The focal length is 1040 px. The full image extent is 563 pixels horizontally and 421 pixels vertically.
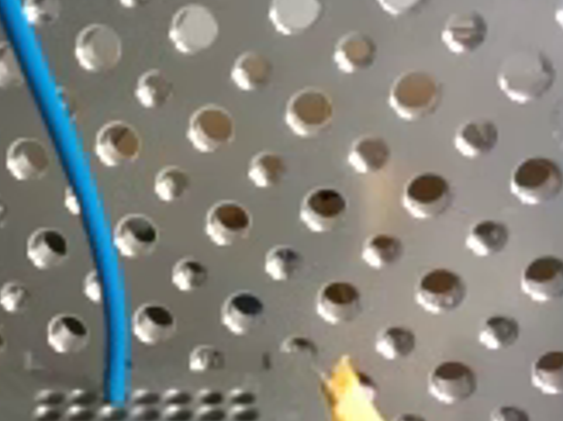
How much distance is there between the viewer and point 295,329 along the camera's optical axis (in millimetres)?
222

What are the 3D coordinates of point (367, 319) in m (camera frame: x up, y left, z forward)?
(-0.023, -0.018, 0.220)

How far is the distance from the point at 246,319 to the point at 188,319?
0.013 metres

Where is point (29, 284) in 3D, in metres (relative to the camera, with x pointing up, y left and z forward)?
(-0.016, 0.055, 0.224)

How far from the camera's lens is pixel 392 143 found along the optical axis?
211mm

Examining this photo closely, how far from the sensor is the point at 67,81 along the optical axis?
0.696 feet

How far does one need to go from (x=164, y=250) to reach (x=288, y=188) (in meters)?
0.029

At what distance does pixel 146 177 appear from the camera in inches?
8.51

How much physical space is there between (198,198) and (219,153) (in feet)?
0.034

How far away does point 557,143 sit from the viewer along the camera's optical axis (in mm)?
209

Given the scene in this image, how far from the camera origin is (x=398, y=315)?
0.220 metres

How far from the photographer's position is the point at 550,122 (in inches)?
8.21

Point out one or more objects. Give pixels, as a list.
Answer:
- blue cable (60, 115)

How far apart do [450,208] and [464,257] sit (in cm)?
1.0

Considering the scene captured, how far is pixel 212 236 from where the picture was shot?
21.9 cm
